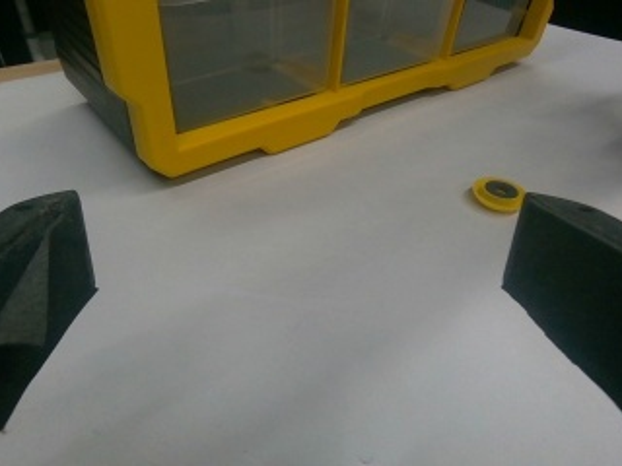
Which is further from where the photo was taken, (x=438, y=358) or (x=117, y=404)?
(x=438, y=358)

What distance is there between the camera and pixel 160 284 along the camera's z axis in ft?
0.59

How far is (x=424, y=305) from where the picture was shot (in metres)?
0.18

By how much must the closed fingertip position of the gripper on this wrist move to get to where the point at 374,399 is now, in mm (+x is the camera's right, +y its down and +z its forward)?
(25, 63, 41)

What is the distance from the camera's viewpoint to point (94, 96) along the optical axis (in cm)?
25.0

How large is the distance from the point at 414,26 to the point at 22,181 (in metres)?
0.28

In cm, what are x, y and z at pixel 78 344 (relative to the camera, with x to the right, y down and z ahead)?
(-8.8, 4.2, 15.3)

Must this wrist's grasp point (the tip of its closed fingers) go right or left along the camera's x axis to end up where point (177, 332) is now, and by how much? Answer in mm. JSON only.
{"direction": "left", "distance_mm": 49}

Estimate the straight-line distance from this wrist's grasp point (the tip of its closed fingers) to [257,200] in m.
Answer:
0.13

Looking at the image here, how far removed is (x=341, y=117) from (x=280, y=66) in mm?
60

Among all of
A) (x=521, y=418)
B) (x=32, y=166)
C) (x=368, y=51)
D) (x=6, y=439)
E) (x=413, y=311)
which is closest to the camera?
(x=6, y=439)

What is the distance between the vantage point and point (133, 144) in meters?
0.23

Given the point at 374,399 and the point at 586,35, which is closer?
the point at 374,399

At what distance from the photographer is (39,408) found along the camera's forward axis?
13.3 cm

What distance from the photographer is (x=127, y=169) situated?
24.5 centimetres

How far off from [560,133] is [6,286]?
35.9 centimetres

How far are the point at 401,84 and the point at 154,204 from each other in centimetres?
20.5

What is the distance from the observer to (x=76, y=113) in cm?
29.5

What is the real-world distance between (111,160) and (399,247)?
17.8 centimetres

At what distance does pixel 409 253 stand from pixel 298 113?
114mm

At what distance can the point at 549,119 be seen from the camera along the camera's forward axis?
340 mm

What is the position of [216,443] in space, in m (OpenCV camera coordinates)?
(-0.030, 0.067, 0.132)

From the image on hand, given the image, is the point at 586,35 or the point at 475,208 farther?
the point at 586,35

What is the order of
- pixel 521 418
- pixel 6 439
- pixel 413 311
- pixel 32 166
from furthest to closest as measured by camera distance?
pixel 32 166 → pixel 413 311 → pixel 521 418 → pixel 6 439

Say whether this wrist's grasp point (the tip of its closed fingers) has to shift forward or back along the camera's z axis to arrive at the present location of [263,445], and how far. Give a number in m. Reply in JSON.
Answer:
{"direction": "forward", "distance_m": 0.025}

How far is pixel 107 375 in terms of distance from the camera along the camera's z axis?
0.14 metres

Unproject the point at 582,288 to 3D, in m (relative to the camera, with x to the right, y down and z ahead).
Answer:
(0.049, 0.010, 0.080)
